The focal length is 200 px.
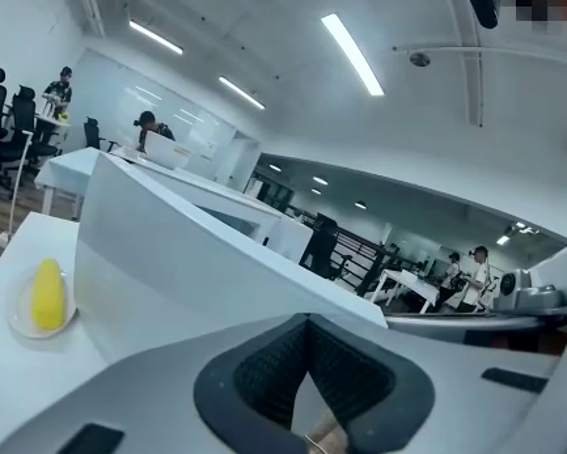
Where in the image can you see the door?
[190, 259]

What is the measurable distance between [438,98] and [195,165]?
17.764 feet

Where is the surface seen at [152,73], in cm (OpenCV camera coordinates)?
(-309.5, -342.8, 341.4)

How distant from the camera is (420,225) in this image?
13.674 ft

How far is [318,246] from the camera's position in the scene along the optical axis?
2256mm

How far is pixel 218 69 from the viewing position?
417.2 cm

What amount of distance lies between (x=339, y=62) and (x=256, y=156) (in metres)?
3.333

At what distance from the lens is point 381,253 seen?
9.444 feet

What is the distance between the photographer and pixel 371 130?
3255 millimetres

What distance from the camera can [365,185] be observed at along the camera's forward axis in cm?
470.6

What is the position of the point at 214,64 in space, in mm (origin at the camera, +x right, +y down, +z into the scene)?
(-1872, -4092, 4065)

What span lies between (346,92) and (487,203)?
10.801 ft

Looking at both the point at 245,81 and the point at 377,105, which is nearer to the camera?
the point at 377,105

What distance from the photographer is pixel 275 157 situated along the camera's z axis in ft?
16.996

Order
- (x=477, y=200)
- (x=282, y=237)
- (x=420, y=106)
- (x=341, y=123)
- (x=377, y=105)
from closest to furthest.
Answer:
(x=282, y=237) < (x=477, y=200) < (x=420, y=106) < (x=377, y=105) < (x=341, y=123)

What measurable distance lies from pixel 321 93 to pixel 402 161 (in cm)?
251.9

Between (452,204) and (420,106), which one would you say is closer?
(420,106)

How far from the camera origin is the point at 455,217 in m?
3.819
